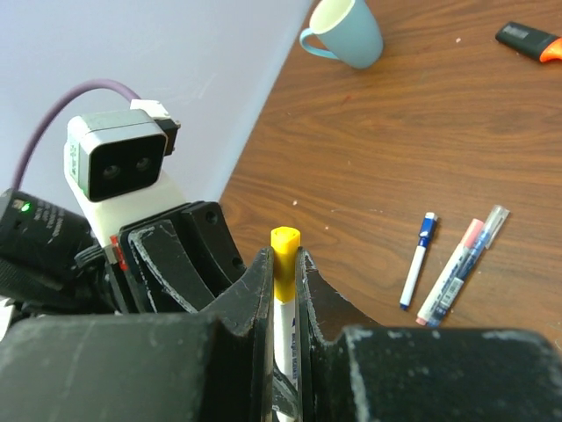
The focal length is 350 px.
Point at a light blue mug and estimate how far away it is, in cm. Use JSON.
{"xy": [344, 24], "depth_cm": 48.7}
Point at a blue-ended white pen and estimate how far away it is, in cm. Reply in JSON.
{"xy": [430, 220], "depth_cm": 38.1}
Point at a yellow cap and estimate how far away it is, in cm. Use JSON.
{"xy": [285, 237], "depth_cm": 13.9}
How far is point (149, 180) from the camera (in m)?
0.20
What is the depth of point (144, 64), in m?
0.62
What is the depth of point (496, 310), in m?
0.32
